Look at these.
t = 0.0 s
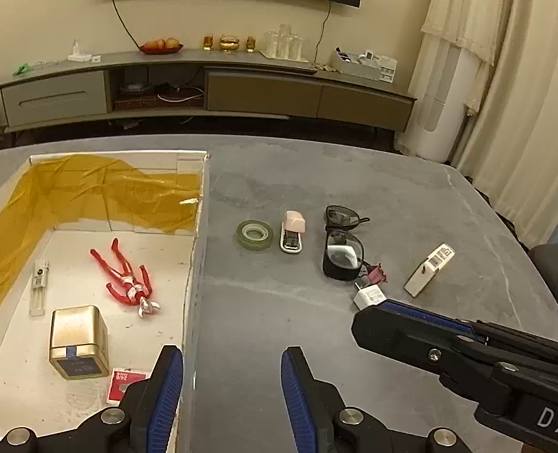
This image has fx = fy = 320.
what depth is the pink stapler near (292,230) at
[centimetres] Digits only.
40.0
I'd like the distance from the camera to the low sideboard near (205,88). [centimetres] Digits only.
146.0
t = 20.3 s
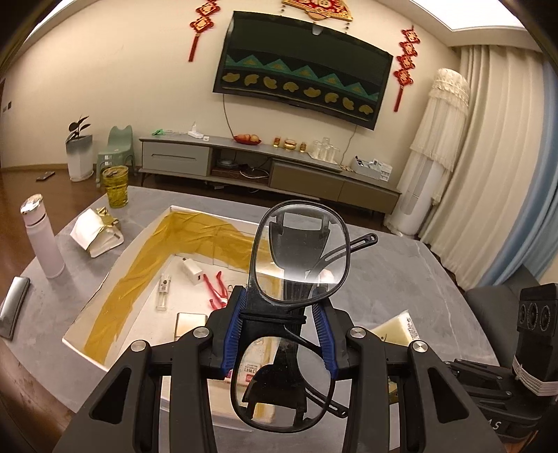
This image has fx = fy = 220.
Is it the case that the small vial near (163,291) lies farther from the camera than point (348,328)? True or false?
True.
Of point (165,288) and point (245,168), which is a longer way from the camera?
point (245,168)
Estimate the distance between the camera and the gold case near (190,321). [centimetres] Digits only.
26.4
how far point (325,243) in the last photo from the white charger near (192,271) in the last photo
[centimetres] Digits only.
31.9
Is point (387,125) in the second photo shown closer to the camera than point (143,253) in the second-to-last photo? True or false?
False.
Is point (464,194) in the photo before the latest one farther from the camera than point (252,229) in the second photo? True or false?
True.
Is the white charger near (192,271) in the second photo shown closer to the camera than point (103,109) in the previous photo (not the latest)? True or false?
True.
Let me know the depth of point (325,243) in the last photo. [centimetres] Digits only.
10.9
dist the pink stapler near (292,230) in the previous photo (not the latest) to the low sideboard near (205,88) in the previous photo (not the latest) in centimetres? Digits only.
131.3
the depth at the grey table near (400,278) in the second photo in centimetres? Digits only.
53.9
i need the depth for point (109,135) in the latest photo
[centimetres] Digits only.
138.4
